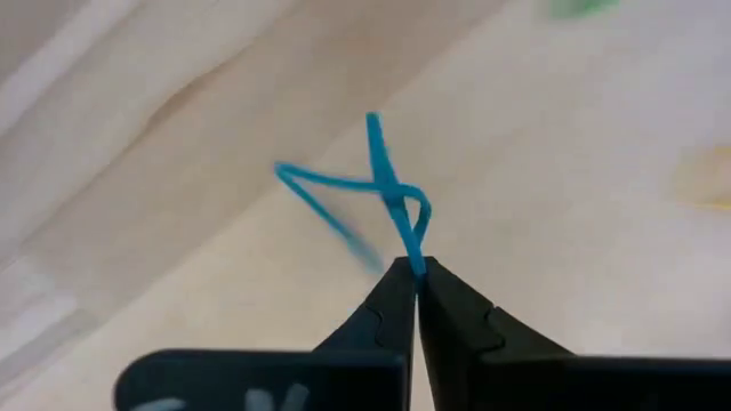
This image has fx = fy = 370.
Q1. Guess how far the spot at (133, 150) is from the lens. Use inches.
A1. 5.7 inches.

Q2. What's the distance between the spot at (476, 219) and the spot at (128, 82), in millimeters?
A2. 148 millimeters.

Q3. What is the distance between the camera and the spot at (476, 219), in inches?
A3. 6.2 inches.

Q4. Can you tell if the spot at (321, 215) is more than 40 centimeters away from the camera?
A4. Nope.

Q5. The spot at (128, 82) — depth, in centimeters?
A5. 14.0 centimeters.

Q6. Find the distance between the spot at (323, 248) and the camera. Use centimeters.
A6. 15.8 centimeters.

